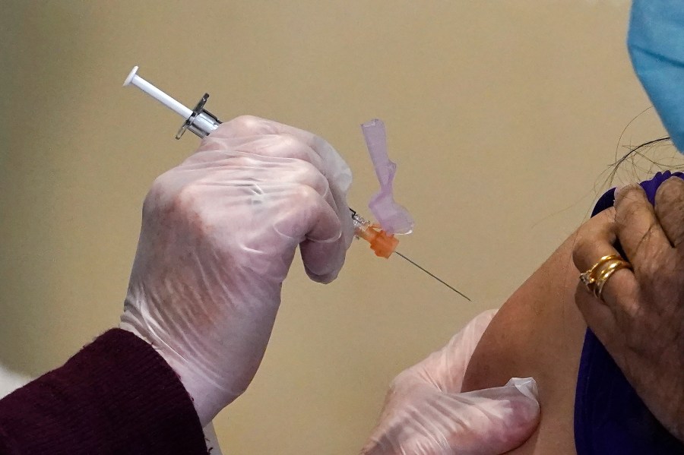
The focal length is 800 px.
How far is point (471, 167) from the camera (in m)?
0.514
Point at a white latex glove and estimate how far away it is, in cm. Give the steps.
Location: (234, 251)
Endpoints: (175, 369), (296, 130)
Span in pixels = √((296 − 175)² + (369 − 130)²) = 268 px
Actual span ≈ 10.9 cm
Depth = focal length × actual span / span in pixels = 800 × 10.9 / 268 = 32.5 cm
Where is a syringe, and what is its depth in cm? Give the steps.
Location: (211, 121)
Endpoints: (129, 75), (467, 297)
Span in pixels = √((467 − 129)² + (297 − 75)²) = 404 px
Actual span ≈ 18.1 cm
Depth = focal length × actual span / span in pixels = 800 × 18.1 / 404 = 35.8 cm
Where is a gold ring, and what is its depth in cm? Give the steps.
Location: (602, 273)
Endpoints: (587, 286), (621, 257)
Span in pixels = √((621 − 587)² + (286 − 257)²) = 45 px
Actual span ≈ 1.6 cm
Depth = focal length × actual span / span in pixels = 800 × 1.6 / 45 = 28.4 cm
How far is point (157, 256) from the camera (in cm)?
32.5
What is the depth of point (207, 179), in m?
0.328
